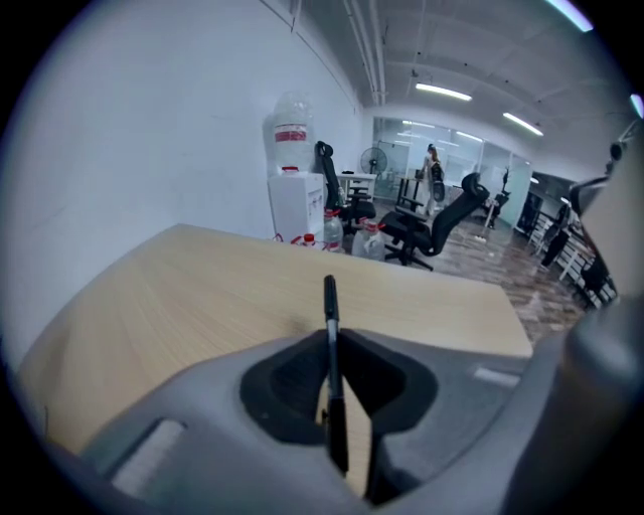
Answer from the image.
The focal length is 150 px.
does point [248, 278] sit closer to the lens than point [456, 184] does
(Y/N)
Y

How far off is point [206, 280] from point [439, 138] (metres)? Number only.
5.40

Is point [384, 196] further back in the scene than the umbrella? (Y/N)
not visible

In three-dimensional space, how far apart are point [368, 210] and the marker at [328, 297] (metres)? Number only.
1.65

